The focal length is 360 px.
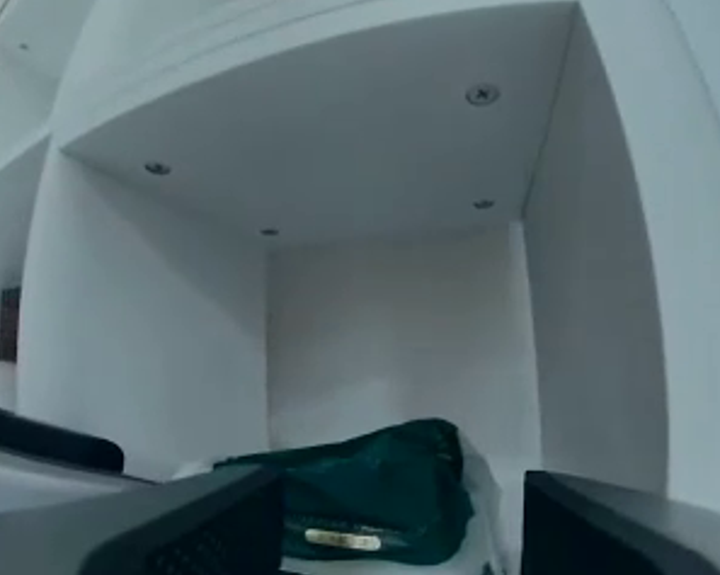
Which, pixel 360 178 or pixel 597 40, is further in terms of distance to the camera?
pixel 360 178

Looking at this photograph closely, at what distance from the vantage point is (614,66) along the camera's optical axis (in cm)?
8.5

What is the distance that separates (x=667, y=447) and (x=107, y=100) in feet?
0.86

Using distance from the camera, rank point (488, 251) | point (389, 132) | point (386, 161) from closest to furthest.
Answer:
point (389, 132), point (386, 161), point (488, 251)

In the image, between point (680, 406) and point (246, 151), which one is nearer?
point (680, 406)

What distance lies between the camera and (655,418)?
7.6cm

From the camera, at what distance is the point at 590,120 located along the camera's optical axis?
10.6cm

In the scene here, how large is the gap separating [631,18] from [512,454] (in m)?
0.30

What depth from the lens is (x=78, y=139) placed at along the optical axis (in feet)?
0.54

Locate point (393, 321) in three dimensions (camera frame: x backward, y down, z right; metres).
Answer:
(-0.328, 0.031, 0.031)

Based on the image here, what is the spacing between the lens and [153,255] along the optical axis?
233 millimetres

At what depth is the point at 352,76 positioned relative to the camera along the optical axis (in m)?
0.14

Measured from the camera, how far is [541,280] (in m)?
0.24

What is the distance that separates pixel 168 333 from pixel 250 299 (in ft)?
0.35

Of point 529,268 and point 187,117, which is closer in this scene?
point 187,117

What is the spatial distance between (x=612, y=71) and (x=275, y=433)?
37.2 cm

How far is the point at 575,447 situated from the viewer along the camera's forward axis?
0.530 feet

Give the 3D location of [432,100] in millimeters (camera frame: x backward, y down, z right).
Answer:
(-152, -84, 31)

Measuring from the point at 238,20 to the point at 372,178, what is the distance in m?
0.12

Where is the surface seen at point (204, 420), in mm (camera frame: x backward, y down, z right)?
(-263, 101, -120)

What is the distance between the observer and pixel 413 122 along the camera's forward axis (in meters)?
0.17

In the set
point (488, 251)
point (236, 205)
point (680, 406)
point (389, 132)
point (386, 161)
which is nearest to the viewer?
point (680, 406)

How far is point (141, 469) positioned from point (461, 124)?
0.894ft
